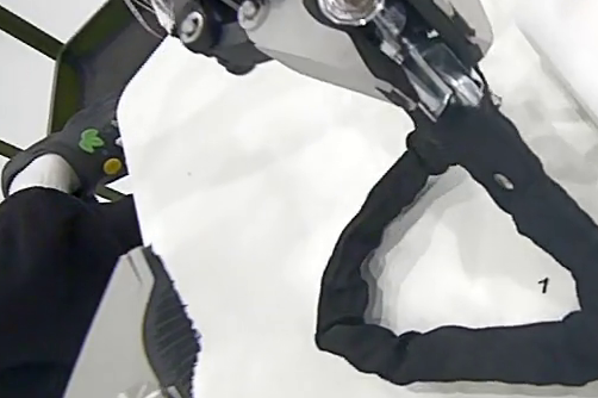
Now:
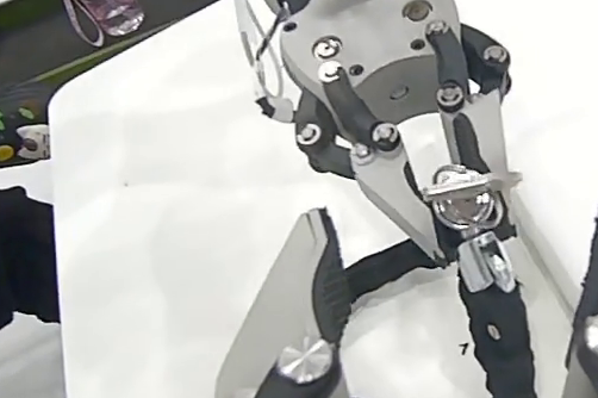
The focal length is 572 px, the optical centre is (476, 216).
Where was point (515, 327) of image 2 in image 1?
moved
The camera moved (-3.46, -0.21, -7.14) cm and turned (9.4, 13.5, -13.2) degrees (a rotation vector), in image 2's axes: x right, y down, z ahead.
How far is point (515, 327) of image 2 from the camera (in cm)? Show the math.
Match in image 1: it moved, so can't triangulate
Estimated depth ≈ 20.5 cm
